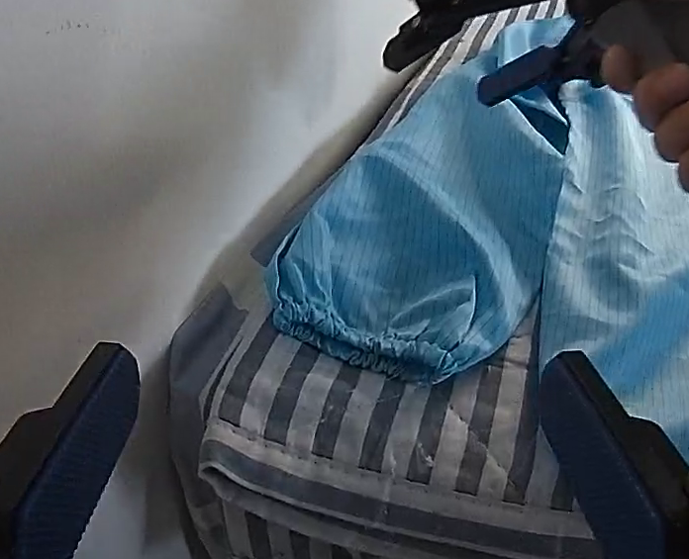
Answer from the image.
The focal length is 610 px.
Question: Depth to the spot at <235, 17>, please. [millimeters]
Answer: 273 millimetres

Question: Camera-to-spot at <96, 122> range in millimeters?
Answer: 210 millimetres

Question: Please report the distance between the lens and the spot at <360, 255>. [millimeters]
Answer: 339 millimetres

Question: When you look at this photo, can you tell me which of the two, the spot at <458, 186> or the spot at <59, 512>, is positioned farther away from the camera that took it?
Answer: The spot at <458, 186>

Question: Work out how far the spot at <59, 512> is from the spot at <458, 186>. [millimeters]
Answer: 347 millimetres

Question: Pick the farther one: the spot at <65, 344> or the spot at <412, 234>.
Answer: The spot at <412, 234>

